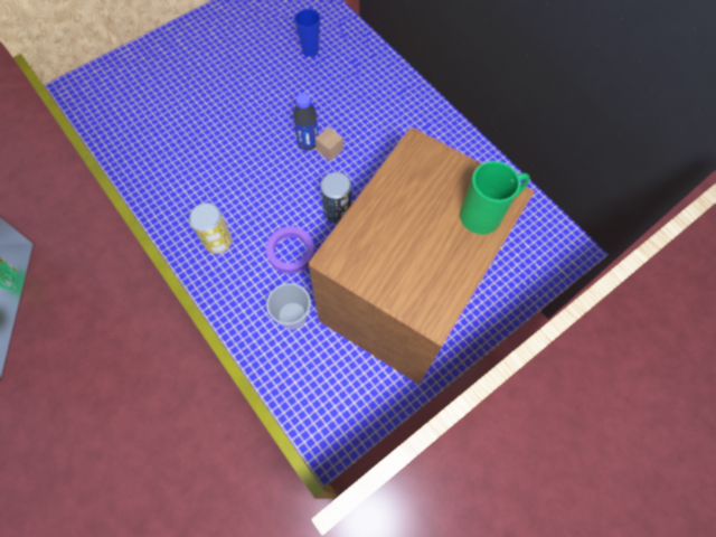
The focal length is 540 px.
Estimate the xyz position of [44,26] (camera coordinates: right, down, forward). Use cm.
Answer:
(-75.5, -58.3, 129.2)

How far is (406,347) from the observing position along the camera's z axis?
0.939 meters

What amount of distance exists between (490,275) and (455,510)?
3.524ft

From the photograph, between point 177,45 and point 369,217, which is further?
point 177,45

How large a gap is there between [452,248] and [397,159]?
197 millimetres

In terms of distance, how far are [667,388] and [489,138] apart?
1202mm

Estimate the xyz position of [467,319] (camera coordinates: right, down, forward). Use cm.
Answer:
(23.7, 11.1, 116.6)

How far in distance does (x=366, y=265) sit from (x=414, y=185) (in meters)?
0.177

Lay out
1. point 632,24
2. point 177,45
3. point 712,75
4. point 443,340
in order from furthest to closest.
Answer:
point 177,45 → point 632,24 → point 712,75 → point 443,340

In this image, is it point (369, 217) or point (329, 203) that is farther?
point (329, 203)

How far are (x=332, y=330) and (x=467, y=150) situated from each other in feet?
1.873

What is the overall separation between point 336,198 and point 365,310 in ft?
1.092

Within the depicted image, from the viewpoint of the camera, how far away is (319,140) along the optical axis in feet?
4.227

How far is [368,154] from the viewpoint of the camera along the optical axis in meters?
1.331

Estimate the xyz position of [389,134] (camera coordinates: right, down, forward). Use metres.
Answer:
(0.081, -0.338, 1.356)

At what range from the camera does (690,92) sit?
3.680 ft

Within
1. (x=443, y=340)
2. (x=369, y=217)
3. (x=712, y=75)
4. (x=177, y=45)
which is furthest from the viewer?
(x=177, y=45)

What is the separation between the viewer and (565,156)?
5.048 feet

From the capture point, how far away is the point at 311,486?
0.930 meters

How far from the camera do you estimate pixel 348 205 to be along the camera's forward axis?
1.199 metres

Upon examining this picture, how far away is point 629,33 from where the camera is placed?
115.8 cm

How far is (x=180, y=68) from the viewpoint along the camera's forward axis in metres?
1.431
